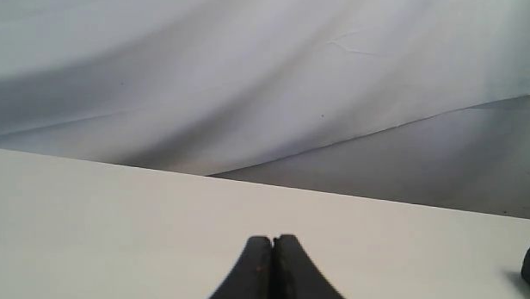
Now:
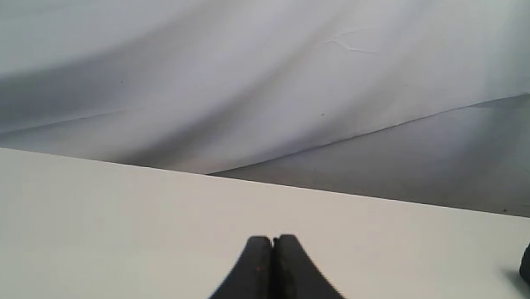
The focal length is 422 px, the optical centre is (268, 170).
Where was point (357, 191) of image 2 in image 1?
[357, 193]
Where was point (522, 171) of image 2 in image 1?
[523, 172]
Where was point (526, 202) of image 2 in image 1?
[526, 203]
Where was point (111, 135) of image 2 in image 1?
[111, 137]
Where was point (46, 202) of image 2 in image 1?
[46, 203]
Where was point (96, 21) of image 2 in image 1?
[97, 22]
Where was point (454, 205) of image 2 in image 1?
[455, 206]
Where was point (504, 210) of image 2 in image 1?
[505, 211]
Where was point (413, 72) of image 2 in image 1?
[413, 74]
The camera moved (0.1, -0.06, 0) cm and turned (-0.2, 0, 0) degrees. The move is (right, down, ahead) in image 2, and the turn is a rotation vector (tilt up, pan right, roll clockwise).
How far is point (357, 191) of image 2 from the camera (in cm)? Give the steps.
Same point in image 1: (357, 193)
Lens distortion: small
Without the rotation = (357, 193) rotated by (0.2, 0, 0) degrees = (357, 192)
Disparity in y = 192 - 191 = 1 px, too small to triangulate
Depth by eye ≈ 96.6 cm
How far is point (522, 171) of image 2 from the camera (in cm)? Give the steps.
Same point in image 1: (523, 172)
Lens distortion: small
Without the rotation = (523, 172) rotated by (0.2, 0, 0) degrees = (523, 171)
Disparity in x = 523 - 522 = 1 px, too small to triangulate
Depth by eye ≈ 96.0 cm
